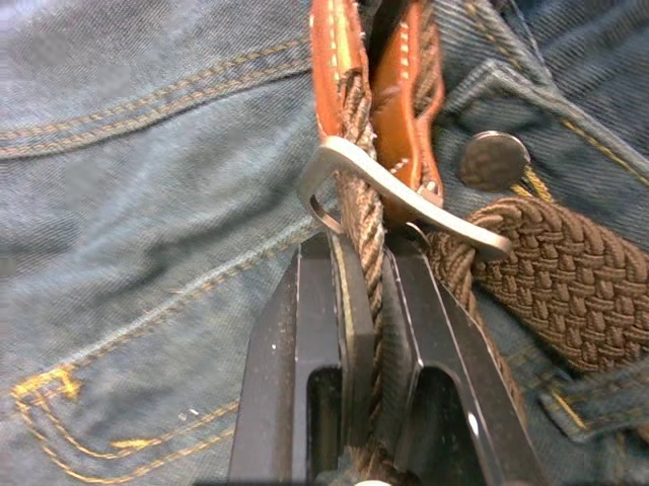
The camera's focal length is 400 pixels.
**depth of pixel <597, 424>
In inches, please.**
approximately 3.6 inches

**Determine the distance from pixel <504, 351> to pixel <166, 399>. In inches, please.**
approximately 3.7 inches

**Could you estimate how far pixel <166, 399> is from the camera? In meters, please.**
approximately 0.114 meters

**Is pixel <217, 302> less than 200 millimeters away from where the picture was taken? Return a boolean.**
true

